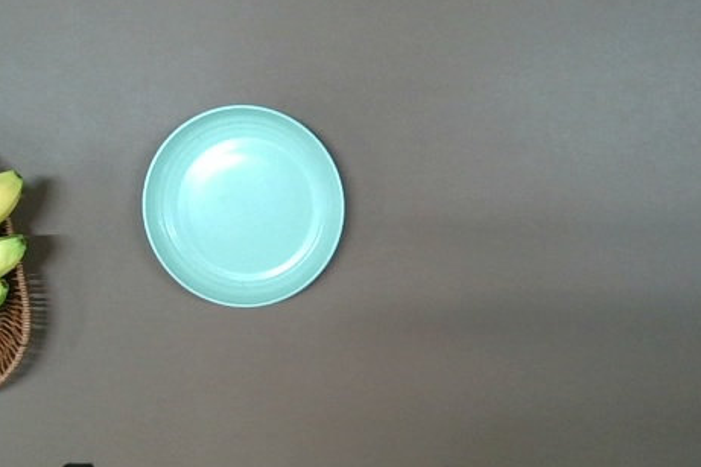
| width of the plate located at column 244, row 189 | 19.9 centimeters |
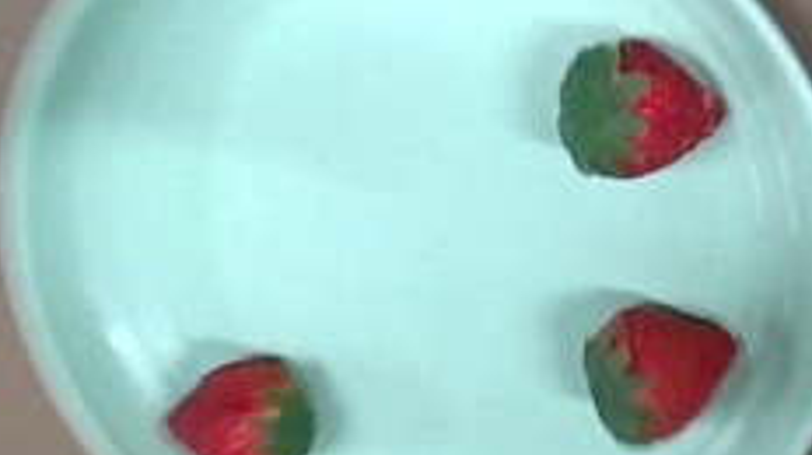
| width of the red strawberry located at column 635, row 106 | 3.6 centimeters |
